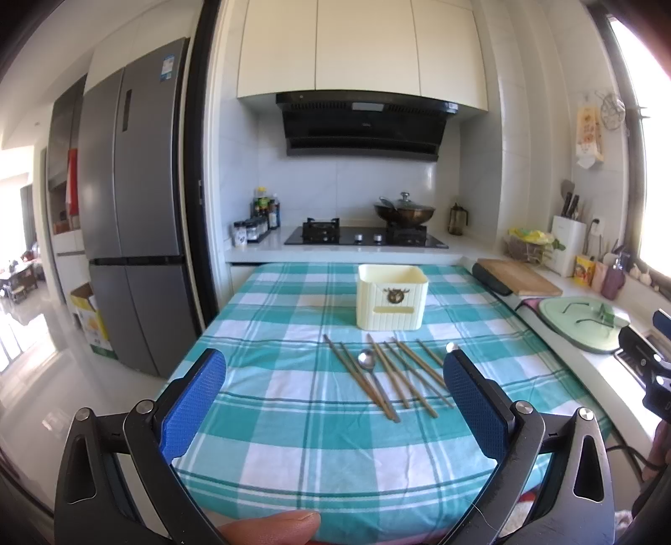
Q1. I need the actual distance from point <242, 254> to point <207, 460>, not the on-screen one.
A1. About 877 millimeters.

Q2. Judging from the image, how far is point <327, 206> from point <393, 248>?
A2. It's about 621 millimeters.

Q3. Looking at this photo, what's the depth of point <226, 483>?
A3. About 233 millimeters.

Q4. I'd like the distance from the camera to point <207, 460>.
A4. Estimated at 262 millimeters.

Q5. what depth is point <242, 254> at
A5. 1038 millimeters.

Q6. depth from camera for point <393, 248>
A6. Its depth is about 1071 millimeters.

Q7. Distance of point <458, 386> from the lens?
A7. Estimated at 92 millimeters.

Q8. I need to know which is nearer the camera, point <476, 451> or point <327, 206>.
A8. It's point <476, 451>.

